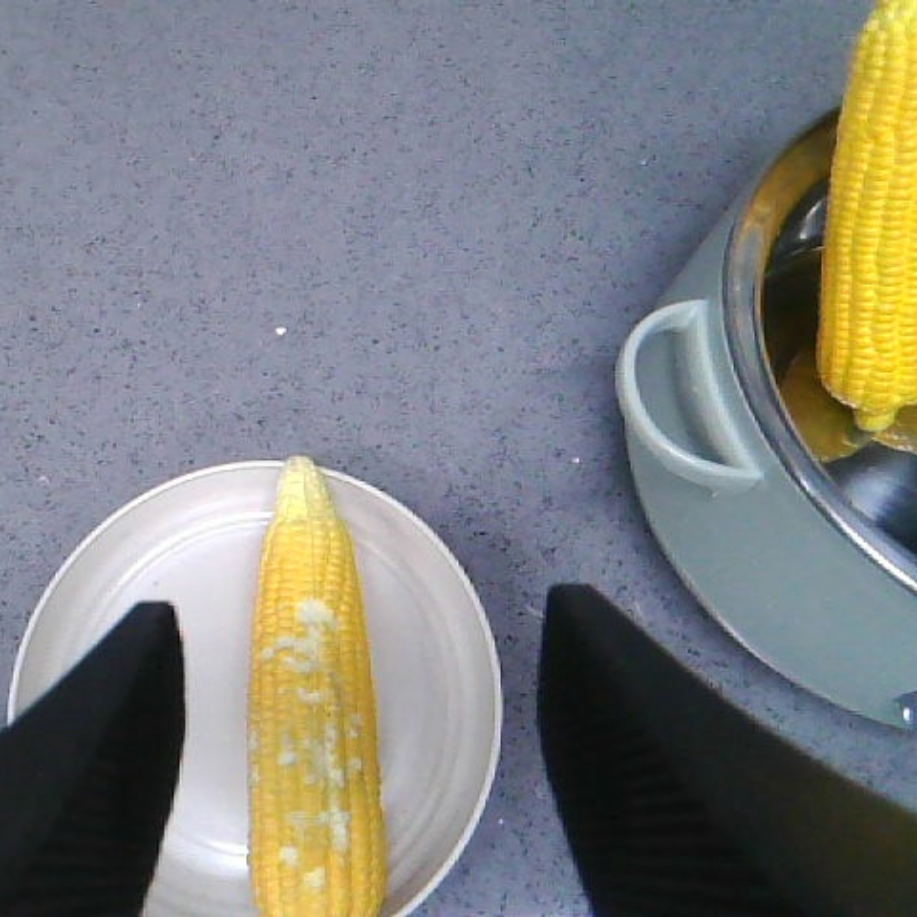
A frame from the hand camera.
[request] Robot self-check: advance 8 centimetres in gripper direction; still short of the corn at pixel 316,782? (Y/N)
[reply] Y
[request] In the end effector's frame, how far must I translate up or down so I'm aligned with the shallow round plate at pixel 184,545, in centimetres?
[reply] 13.3 down
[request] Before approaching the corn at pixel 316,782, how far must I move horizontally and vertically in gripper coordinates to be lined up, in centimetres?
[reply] 1.3 left; 17.6 down
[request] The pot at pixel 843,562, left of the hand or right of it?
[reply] right
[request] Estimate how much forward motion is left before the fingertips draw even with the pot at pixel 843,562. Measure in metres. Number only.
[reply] 0.165
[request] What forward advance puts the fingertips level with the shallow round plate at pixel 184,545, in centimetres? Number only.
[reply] 26.8
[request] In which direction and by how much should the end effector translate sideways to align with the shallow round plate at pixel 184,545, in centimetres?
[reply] 7.3 left
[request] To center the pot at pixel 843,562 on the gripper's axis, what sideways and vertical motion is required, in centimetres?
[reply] 15.9 right; 8.4 down
